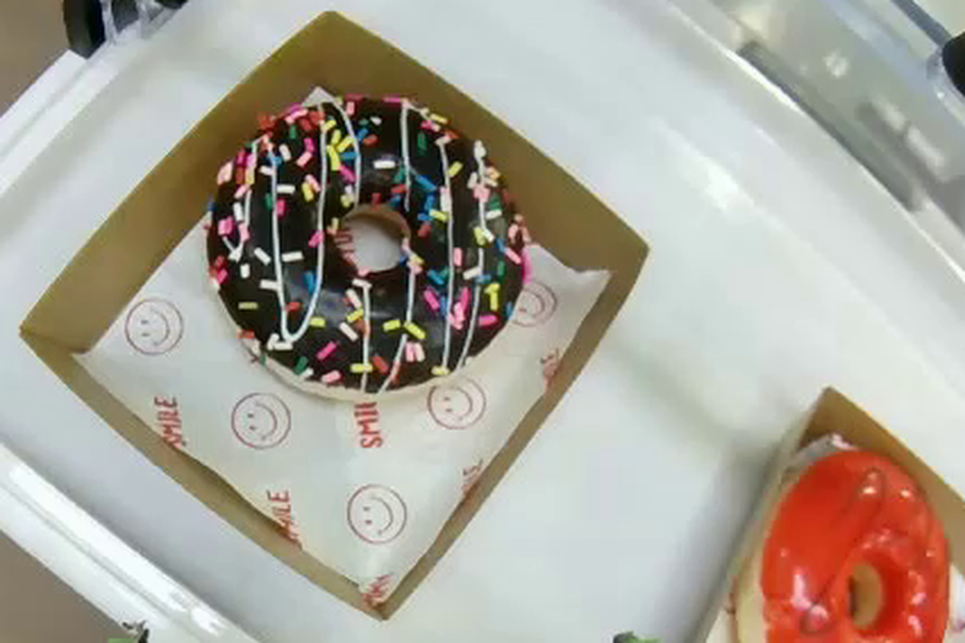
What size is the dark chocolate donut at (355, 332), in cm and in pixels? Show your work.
Actual size ~ 8.8 cm
Edges: (228, 309), (501, 178)
Apparent size = sqrt((501 - 228)**2 + (309 - 178)**2) = 303 px
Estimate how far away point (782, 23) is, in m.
0.273
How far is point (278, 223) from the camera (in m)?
0.218
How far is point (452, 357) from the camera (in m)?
0.226
